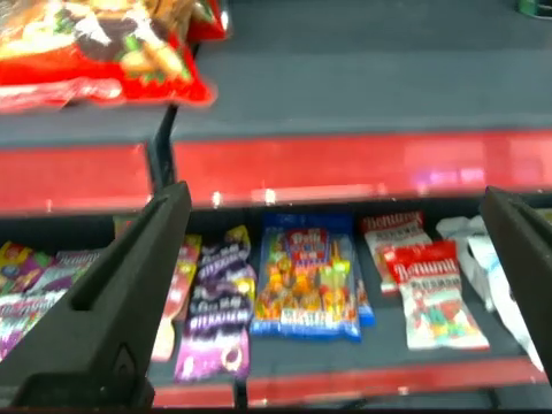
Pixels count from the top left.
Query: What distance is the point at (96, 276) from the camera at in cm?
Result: 9.1
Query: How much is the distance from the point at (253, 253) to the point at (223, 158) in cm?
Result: 40.4
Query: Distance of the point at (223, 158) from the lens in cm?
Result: 23.9
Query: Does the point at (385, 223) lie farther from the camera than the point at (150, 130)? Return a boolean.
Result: true
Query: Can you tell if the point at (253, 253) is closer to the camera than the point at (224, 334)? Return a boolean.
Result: false
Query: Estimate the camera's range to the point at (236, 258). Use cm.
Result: 62.3
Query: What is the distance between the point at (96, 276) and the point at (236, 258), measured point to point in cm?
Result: 53.7
